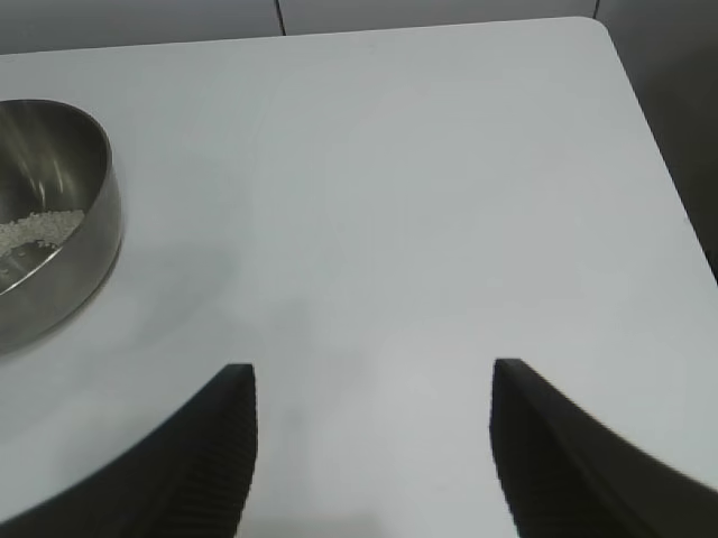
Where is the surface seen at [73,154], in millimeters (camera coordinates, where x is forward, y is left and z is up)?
(416, 207, 74)

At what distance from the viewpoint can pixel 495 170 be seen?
440 millimetres

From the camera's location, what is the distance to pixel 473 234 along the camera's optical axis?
401 millimetres

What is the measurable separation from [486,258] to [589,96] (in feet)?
0.674

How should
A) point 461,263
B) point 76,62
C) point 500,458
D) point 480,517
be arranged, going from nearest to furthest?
1. point 500,458
2. point 480,517
3. point 461,263
4. point 76,62

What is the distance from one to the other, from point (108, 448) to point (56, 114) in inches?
9.07

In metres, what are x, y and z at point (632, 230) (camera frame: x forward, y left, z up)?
(0.395, -0.184, 0.018)

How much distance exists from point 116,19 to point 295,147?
30.4 centimetres

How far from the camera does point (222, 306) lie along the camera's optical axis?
1.229 feet

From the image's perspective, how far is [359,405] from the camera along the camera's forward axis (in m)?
0.325

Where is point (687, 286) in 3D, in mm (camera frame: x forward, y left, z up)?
(363, -203, -19)

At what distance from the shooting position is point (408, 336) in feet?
1.155

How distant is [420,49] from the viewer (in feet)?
1.824

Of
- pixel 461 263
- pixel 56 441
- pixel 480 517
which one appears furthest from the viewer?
pixel 461 263

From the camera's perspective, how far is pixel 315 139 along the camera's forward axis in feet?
1.562

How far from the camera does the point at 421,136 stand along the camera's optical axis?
472 millimetres

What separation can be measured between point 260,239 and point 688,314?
279mm

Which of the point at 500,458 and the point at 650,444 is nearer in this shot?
the point at 500,458

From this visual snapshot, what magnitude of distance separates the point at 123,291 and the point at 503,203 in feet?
0.888

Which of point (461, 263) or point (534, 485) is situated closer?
point (534, 485)

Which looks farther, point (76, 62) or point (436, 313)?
point (76, 62)

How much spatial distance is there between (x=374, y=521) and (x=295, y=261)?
0.175 meters

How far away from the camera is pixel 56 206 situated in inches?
17.22
